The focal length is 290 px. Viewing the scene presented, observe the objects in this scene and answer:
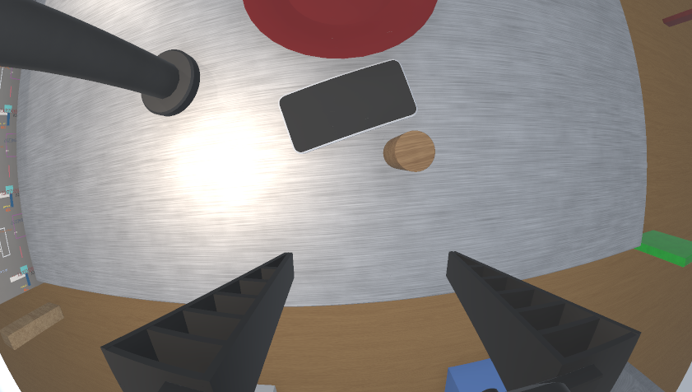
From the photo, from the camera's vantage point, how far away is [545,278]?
1.081m

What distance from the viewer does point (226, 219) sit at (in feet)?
1.137

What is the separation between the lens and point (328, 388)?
45.02 inches

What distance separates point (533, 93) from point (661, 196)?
1870mm

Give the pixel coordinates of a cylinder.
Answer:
(410,151)

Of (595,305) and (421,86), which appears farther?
(595,305)

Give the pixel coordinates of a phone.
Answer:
[347,105]

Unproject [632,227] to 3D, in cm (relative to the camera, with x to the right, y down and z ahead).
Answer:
(53.6, 5.9, 35.1)

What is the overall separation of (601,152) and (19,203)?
112.8 centimetres

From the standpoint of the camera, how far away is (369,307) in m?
1.087

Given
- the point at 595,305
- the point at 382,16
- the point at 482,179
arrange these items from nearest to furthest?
1. the point at 382,16
2. the point at 482,179
3. the point at 595,305

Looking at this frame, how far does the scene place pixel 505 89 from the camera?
1.068 feet

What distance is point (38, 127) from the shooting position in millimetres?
325

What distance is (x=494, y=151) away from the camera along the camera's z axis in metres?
0.336

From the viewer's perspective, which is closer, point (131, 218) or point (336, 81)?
point (336, 81)

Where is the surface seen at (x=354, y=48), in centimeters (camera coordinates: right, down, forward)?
(0.9, -16.9, 30.3)

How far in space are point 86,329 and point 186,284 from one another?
5.589 ft

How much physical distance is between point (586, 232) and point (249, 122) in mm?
525

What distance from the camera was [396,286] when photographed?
358 millimetres
